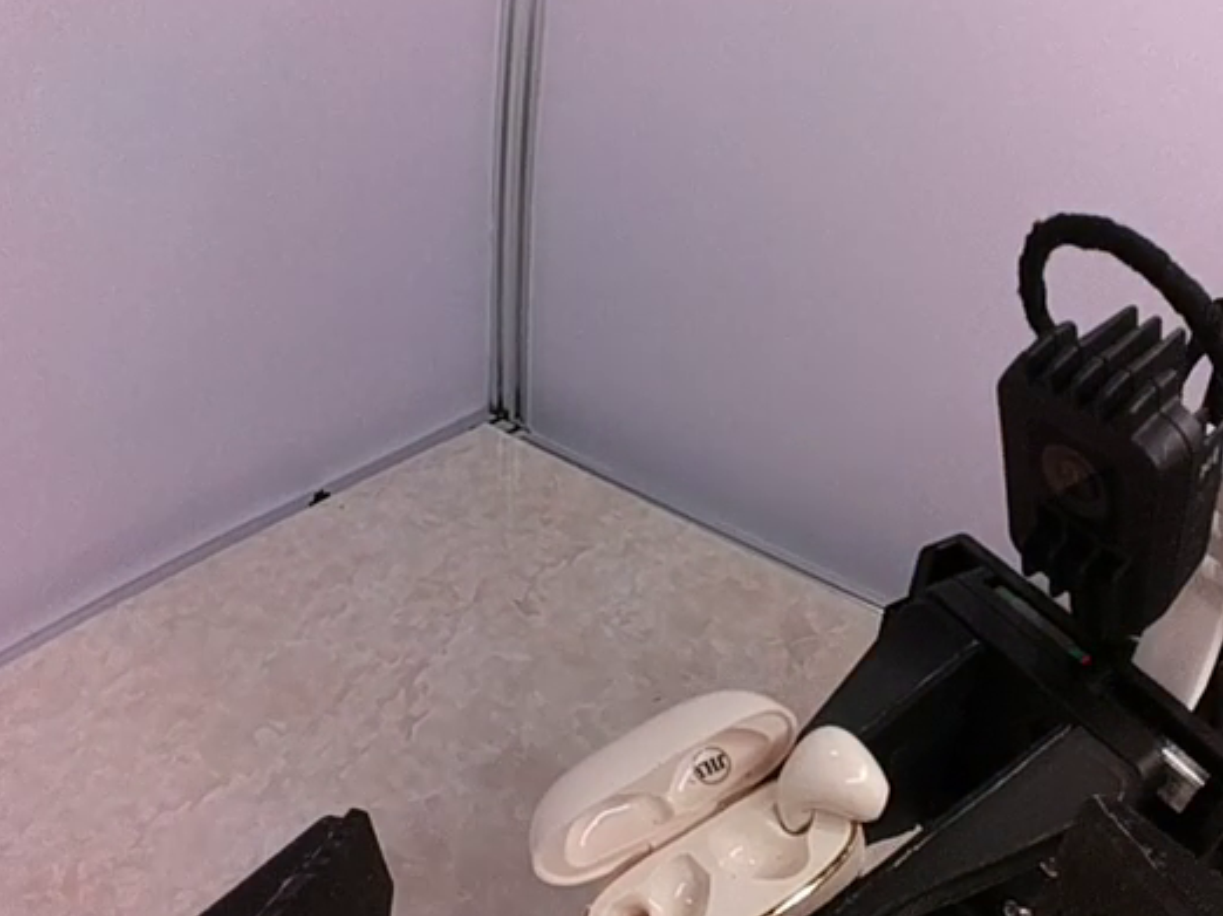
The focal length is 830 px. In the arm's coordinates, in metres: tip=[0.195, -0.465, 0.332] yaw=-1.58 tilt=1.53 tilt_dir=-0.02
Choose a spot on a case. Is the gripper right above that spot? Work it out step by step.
Case: at (661, 889)
Going straight down, the gripper lands: below the image
Offset right in the image ≈ -0.004 m
Offset up in the image ≈ 0.020 m
Image right, in the arm's axes = (cos(yaw), sin(yaw)) = (cos(-1.58), sin(-1.58)) = (-0.009, -1.000)
Image up, in the arm's axes = (-sin(yaw), cos(yaw)) = (1.000, -0.009)
Move = offset right · image right + offset up · image up = -0.004 · (-0.009, -1.000) + 0.020 · (1.000, -0.009) = (0.020, 0.004) m
New position = tip + move = (0.195, -0.465) + (0.020, 0.004) = (0.215, -0.461) m
Length of the move = √(0.020² + 0.004²) = 0.02040 m
Lined up (within 0.02 m)? 0.02040 ≥ 0.02, so no
